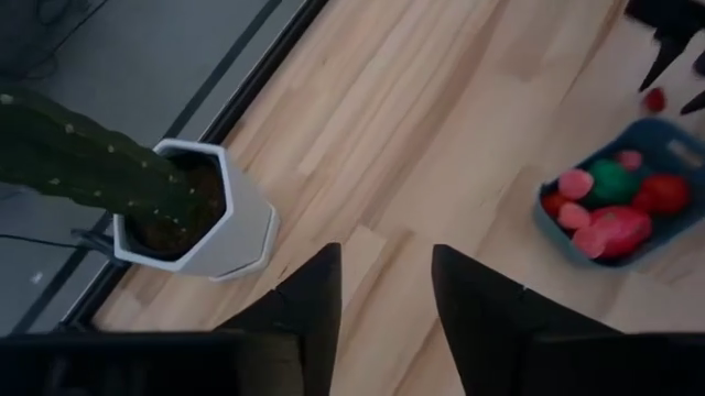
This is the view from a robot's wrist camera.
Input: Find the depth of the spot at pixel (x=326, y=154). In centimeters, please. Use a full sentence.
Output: The distance between the lens and the spot at pixel (x=326, y=154) is 48.8cm.
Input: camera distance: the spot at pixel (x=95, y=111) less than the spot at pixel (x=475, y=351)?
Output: No
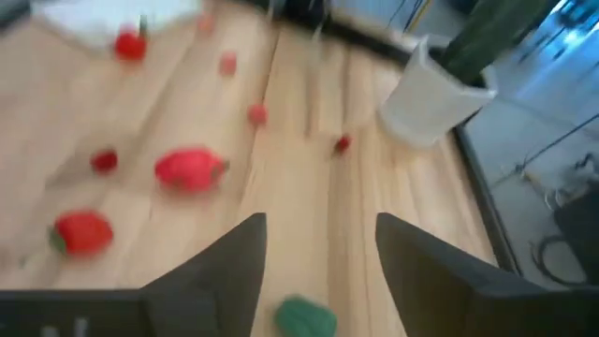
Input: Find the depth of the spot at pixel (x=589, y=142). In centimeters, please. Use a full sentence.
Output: The distance between the lens and the spot at pixel (x=589, y=142) is 309.2cm.
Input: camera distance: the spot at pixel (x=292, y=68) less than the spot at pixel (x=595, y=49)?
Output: Yes
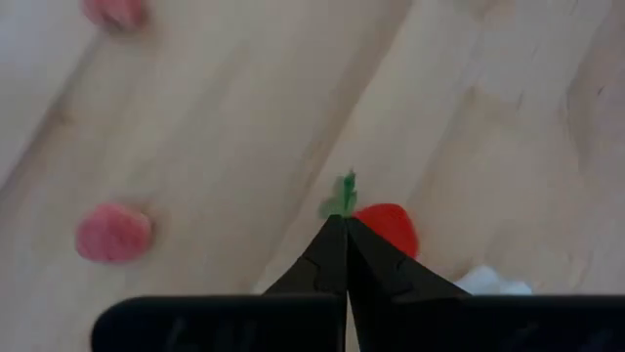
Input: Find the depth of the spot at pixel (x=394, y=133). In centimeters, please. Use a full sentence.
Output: The distance between the lens and the spot at pixel (x=394, y=133) is 16.7cm.
